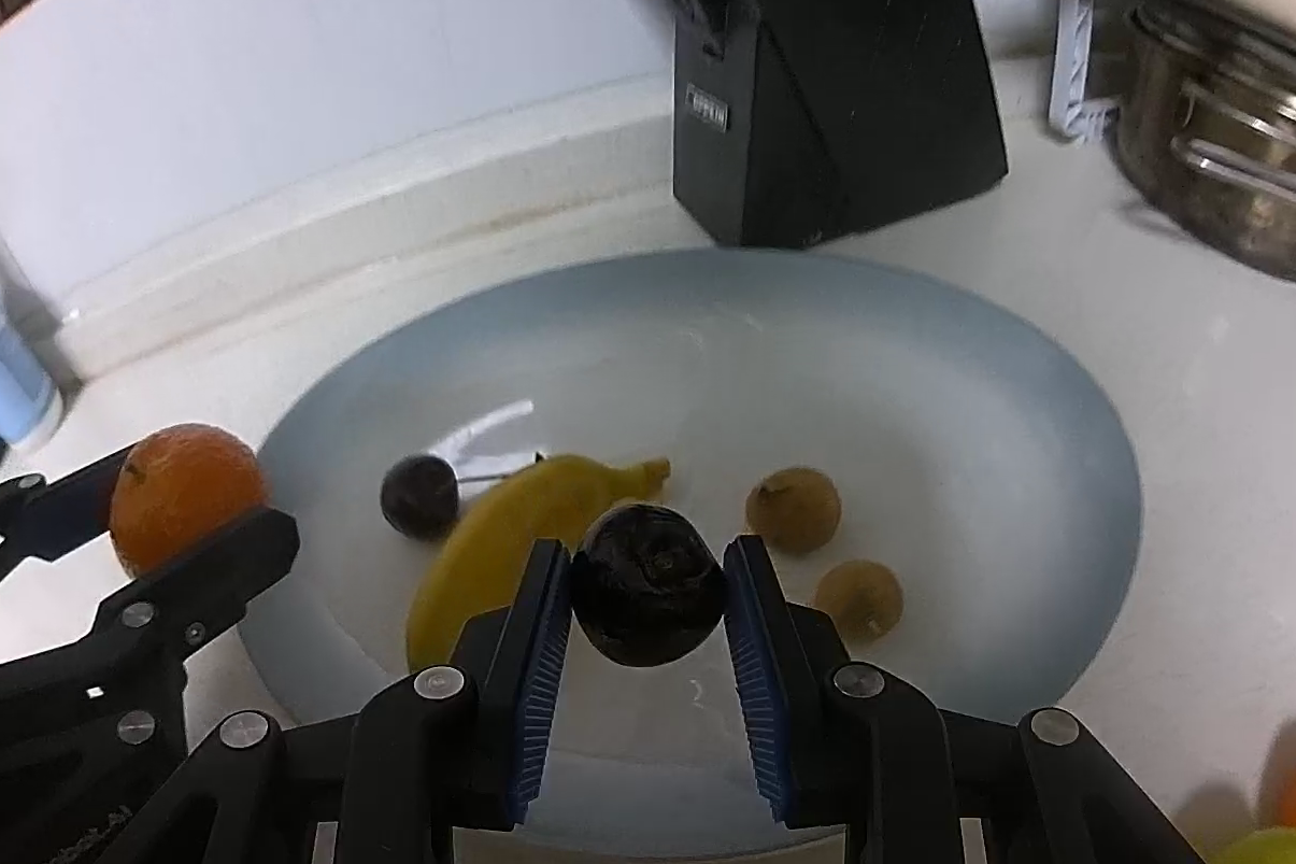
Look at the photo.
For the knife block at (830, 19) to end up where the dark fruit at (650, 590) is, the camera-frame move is 7.3 centimeters left, 17.9 centimeters down and 11.8 centimeters back.
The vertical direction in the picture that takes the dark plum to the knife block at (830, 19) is up.
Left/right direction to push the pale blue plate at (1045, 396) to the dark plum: left.
